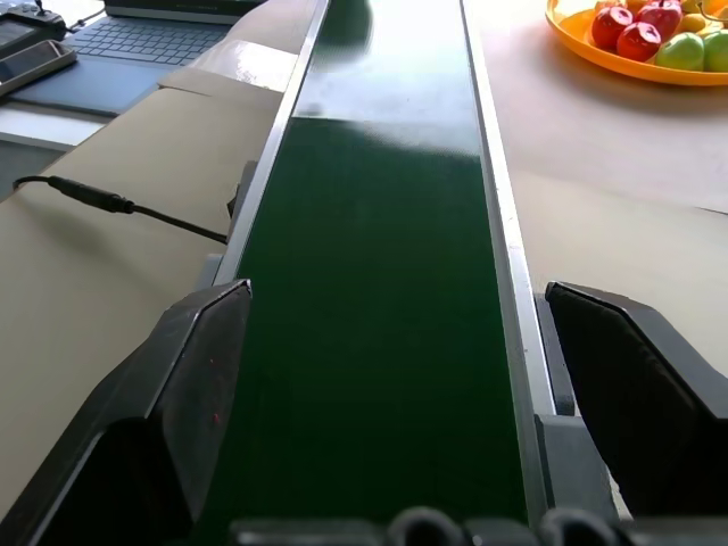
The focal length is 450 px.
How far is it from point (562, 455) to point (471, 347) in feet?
0.11

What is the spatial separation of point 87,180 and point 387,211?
0.19 metres

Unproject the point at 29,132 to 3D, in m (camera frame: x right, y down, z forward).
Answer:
(-0.279, -0.118, 0.367)

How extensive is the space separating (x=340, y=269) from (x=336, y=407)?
0.04 meters

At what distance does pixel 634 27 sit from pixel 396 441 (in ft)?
1.20

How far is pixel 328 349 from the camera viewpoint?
0.11m

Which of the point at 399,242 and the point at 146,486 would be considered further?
the point at 399,242

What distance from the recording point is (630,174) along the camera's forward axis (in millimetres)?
257

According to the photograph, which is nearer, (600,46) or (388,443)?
(388,443)

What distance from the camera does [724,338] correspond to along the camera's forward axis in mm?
185

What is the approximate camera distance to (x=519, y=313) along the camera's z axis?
12.0 cm

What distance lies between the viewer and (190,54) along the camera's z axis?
0.47 metres

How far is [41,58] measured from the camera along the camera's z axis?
0.45 meters

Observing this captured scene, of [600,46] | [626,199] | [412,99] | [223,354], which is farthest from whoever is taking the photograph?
[600,46]

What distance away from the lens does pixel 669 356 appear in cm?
6.5

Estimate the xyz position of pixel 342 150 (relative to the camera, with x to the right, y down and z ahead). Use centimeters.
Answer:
(-0.8, -4.5, 16.2)

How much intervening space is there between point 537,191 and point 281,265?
17.4 cm

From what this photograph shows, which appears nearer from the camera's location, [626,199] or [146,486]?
[146,486]

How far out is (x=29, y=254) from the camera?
0.702 feet

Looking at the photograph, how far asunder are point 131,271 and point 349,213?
4.76 inches

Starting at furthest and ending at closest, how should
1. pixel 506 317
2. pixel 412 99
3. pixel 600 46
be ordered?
pixel 600 46, pixel 412 99, pixel 506 317

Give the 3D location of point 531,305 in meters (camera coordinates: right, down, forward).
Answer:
(0.046, 0.009, 0.122)

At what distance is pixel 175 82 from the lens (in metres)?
0.31
